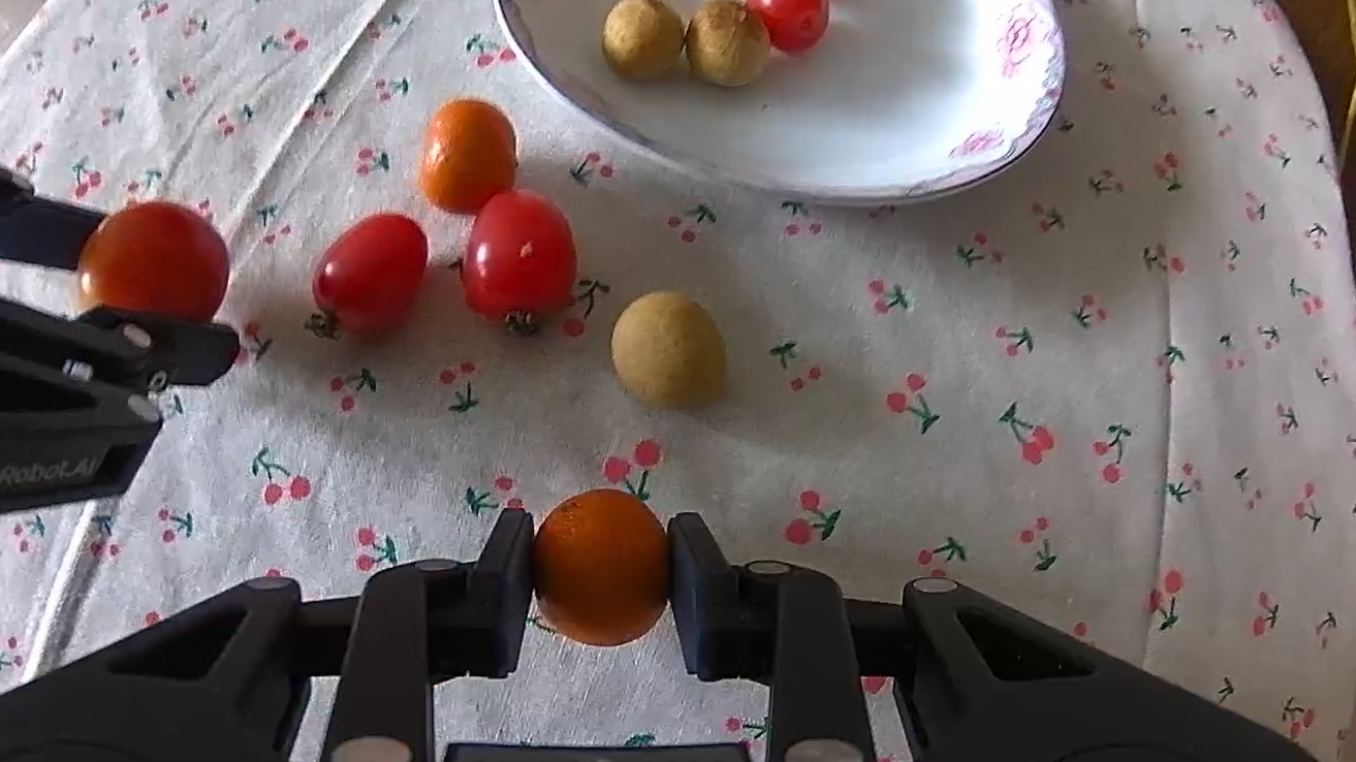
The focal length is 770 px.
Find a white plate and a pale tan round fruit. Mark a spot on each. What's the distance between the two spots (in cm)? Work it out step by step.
White plate: at (932, 80), depth ≈ 22.6 cm
Pale tan round fruit: at (668, 345), depth ≈ 17.9 cm
Gap across the image ≈ 12.9 cm
Depth gap = 22.6 - 17.9 = 4.7 cm
Distance = √(gap across the image² + depth gap²) = √(12.9² + 4.7²) = 13.7 cm
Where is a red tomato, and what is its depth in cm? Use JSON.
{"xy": [152, 256], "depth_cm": 16.8}
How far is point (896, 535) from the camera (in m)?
0.182
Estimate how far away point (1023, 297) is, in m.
0.206
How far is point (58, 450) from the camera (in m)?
0.104
